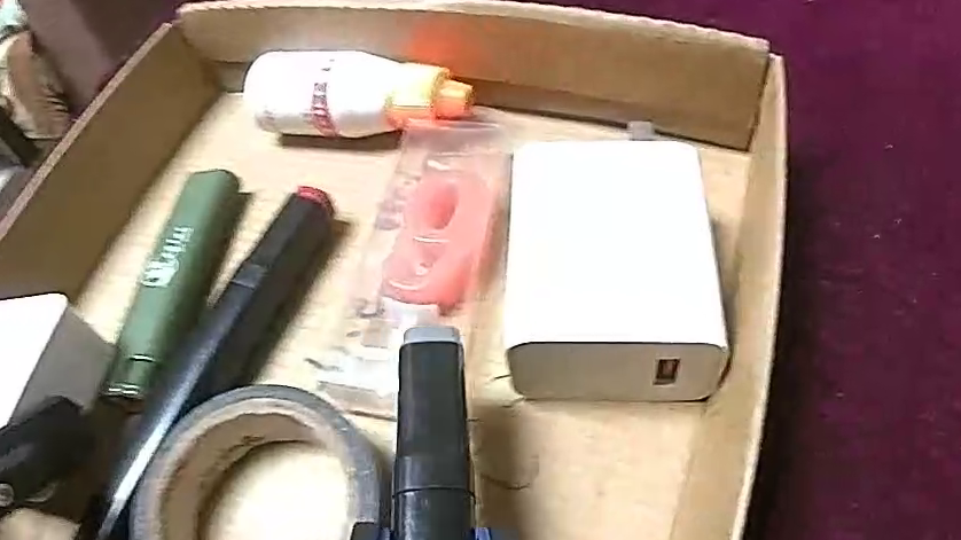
If your gaze crosses the photo side to side and lands on the orange cap at (439, 100) later than the tape roll, which edge is it heading toward, right or left? -> Right.
Suppose the photo fades out column by column, beginning on the left. Is the tape roll gone before the middle of the picture? -> Yes.
To avoid crossing, the arm entering from the image's right edge should take which object, the green tube or the orange cap at (439, 100)? -> The orange cap.
